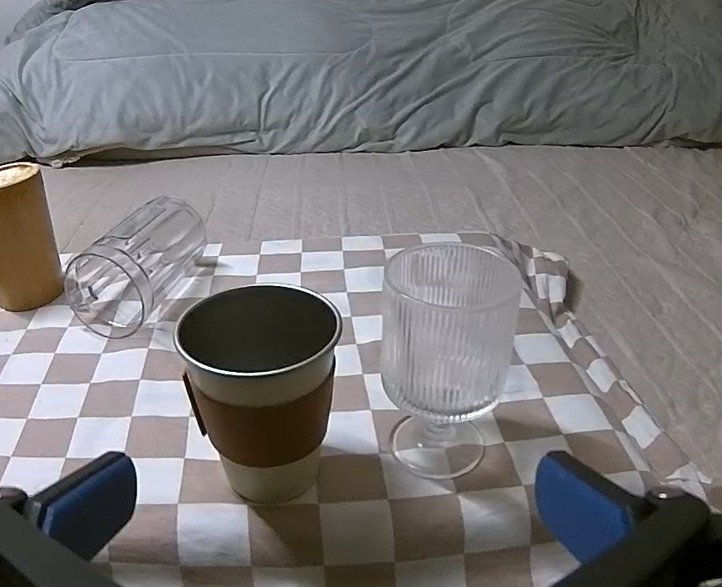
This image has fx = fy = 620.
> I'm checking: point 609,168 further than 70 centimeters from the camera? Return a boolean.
true
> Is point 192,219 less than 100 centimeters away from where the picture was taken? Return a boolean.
true
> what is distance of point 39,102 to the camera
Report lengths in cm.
102.6 centimeters
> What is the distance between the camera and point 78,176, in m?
1.030 meters
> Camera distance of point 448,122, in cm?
115.8 centimeters
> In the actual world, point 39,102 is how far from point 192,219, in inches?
28.9 inches
